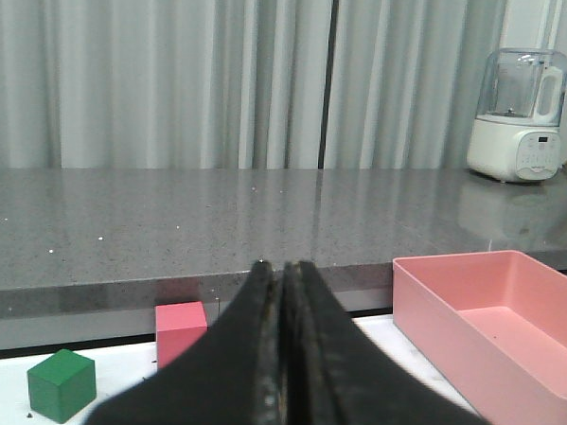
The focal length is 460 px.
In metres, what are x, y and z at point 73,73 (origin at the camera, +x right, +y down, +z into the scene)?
(-0.484, -0.321, 1.070)

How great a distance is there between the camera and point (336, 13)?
1219 mm

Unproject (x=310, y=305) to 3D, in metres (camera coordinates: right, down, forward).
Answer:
(0.005, 0.018, 0.091)

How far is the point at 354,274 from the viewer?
70.3 centimetres

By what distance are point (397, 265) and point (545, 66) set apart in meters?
0.878

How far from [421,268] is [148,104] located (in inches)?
30.50

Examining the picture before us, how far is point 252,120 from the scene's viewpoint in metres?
1.230

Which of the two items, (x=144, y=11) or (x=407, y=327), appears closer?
(x=407, y=327)

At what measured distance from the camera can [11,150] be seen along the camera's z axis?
43.04 inches

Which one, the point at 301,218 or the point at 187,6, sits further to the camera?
the point at 187,6

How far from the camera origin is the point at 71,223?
2.562ft

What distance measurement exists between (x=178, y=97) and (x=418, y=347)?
0.838 m

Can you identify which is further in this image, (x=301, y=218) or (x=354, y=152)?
(x=354, y=152)

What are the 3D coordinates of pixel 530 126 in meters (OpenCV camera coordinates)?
(0.662, -0.231, 1.236)

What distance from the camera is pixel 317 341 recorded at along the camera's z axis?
0.077 meters

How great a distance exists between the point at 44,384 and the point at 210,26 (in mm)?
884

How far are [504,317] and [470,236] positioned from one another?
0.157 meters

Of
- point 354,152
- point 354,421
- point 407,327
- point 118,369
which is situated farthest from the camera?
point 354,152

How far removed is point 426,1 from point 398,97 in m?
0.272

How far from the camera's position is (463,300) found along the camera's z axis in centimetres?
76.6

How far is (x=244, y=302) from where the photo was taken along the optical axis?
0.093 meters

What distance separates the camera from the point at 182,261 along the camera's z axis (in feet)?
2.198

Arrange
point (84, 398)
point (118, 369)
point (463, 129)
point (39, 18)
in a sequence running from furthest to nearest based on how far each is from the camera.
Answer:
point (463, 129), point (39, 18), point (118, 369), point (84, 398)
